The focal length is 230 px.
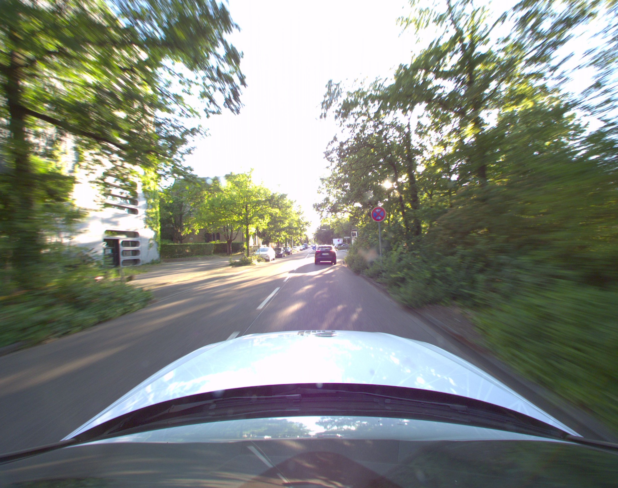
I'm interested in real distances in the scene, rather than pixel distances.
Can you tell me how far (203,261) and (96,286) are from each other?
70.7 feet

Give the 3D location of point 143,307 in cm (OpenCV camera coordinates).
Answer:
(-459, 174, 624)

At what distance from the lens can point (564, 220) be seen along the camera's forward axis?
355 cm

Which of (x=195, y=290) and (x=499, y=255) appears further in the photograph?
(x=195, y=290)

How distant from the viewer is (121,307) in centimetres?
571

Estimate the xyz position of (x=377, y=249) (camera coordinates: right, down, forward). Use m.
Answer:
(3.58, 0.39, 12.88)

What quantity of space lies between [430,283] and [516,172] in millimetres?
3315

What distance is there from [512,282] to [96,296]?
8429 mm

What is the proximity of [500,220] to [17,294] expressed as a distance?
9675 millimetres

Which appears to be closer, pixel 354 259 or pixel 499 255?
pixel 499 255

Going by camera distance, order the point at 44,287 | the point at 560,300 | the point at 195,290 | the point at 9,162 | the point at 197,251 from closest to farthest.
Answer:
the point at 560,300, the point at 9,162, the point at 44,287, the point at 195,290, the point at 197,251

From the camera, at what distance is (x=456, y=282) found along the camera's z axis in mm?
4879

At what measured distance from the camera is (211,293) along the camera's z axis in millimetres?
7964

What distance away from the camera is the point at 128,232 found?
65.6 feet

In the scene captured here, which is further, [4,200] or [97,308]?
[4,200]

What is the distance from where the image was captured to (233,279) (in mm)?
11551

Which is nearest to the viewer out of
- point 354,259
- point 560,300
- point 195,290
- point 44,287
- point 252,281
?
point 560,300

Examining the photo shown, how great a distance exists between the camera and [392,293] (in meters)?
6.17

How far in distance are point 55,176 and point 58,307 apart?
3.76m

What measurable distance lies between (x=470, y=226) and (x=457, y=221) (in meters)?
0.55

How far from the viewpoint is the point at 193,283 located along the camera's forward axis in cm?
1029

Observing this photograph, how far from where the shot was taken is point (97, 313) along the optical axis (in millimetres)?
5103

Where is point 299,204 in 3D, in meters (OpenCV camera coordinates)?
(-3.69, -9.77, 59.98)
